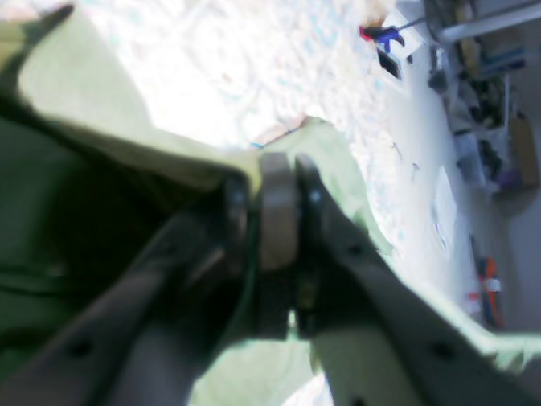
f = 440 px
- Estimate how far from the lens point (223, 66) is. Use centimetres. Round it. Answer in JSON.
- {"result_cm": 41}
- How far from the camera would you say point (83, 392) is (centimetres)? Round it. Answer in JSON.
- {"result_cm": 6}
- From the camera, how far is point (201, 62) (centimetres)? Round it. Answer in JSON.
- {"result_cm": 38}
